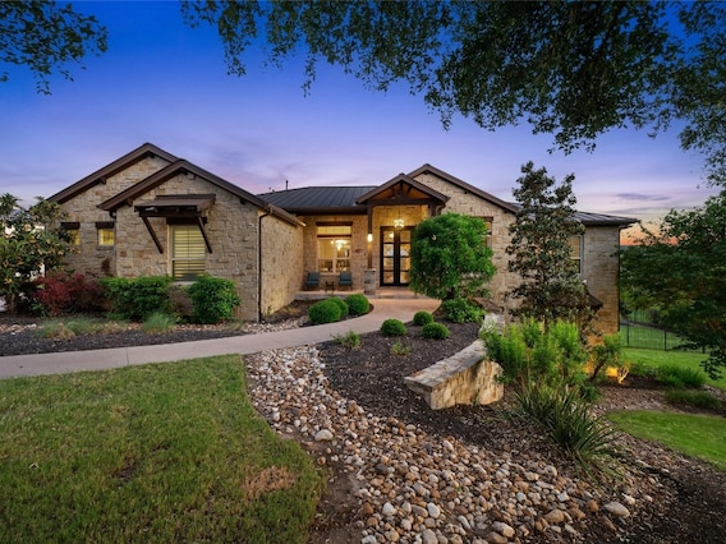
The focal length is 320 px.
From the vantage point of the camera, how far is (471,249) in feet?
29.2

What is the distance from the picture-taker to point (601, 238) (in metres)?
13.9

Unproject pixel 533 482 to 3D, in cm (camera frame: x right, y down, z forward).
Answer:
(151, 187, 295)

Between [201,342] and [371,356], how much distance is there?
3.55 metres

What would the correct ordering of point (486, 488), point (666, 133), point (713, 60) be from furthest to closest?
point (666, 133) > point (713, 60) > point (486, 488)

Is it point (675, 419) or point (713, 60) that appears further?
point (675, 419)

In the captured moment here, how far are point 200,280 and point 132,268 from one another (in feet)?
8.93

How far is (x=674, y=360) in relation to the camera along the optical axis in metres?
14.3

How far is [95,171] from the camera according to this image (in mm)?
11872

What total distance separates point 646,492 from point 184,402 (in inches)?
189

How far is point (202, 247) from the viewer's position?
991 cm

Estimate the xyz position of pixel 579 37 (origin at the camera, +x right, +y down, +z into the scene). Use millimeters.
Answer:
(1955, -2127, 3022)

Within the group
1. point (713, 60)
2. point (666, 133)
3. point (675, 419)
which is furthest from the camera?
point (675, 419)

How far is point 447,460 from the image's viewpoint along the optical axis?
311 cm

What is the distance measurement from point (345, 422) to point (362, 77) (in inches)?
156

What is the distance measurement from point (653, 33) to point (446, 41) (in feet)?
6.03

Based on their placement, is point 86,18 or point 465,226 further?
point 465,226

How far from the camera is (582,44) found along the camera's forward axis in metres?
3.08

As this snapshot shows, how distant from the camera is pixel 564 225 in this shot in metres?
8.50

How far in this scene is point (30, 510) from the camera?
2.00 m

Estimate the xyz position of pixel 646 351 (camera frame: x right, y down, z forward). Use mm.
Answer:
(13638, 3861, 16251)

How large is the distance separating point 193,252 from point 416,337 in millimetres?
7408

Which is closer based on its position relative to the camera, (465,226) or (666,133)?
(666,133)
